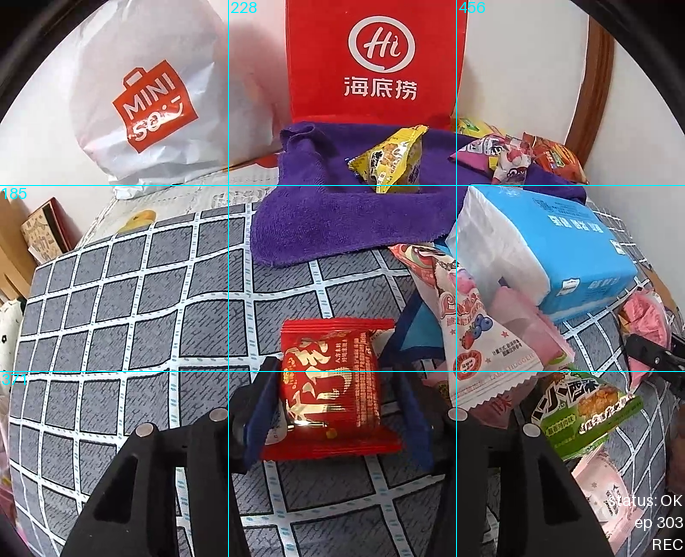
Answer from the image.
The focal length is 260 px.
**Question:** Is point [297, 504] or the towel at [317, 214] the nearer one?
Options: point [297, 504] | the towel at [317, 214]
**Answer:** point [297, 504]

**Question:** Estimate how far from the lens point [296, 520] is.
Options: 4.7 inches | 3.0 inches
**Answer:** 3.0 inches

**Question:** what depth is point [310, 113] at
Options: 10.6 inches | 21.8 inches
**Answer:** 10.6 inches

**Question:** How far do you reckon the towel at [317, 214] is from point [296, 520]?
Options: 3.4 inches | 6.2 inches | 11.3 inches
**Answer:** 6.2 inches

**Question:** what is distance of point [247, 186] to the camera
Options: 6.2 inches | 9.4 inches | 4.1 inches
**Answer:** 9.4 inches

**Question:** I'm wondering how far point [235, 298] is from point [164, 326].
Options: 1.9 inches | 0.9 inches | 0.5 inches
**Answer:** 1.9 inches

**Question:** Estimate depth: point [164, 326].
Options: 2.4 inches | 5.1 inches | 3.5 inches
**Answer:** 5.1 inches

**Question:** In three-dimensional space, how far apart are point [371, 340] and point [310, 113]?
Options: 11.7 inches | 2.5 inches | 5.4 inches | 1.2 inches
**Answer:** 11.7 inches

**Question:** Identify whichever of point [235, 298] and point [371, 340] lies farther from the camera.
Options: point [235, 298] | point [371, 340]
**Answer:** point [235, 298]

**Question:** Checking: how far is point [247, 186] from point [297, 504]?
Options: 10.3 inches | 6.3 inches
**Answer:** 10.3 inches

